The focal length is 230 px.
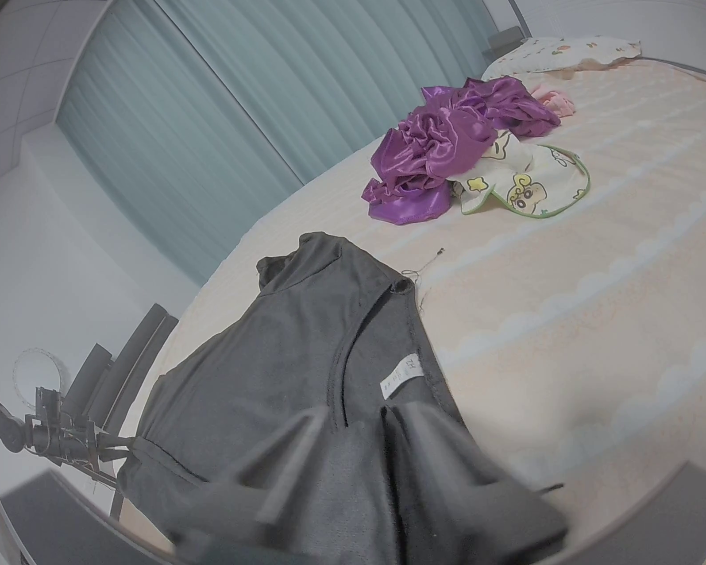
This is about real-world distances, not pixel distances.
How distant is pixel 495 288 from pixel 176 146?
7.123 feet

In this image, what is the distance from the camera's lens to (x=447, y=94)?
1.070 feet

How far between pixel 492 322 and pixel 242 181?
188.9 centimetres

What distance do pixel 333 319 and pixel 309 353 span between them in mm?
39

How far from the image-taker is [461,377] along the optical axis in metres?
0.120

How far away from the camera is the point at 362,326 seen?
194 millimetres

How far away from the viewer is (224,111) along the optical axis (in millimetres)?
1246

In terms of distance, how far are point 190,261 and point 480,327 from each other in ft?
8.500

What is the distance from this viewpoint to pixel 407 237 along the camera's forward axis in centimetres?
25.6

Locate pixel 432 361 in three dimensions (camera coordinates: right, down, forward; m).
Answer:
(0.050, 0.049, 0.134)

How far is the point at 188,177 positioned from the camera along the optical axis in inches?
60.00

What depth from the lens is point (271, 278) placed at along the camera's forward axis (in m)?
0.374

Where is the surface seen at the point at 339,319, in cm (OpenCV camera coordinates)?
(-1.3, 3.4, 21.3)

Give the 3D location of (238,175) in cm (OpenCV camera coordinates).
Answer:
(-86.7, -81.0, 154.3)

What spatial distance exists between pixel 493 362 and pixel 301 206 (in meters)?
0.801

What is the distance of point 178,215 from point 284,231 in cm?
178.8

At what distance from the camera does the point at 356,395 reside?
0.484 feet

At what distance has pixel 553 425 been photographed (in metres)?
0.073

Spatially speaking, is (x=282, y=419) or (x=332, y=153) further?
(x=332, y=153)

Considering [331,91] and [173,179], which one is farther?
[173,179]

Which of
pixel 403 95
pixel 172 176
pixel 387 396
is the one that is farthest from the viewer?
pixel 172 176

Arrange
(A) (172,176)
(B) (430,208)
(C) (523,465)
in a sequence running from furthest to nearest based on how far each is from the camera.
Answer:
(A) (172,176)
(B) (430,208)
(C) (523,465)

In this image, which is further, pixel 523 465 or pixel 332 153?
pixel 332 153
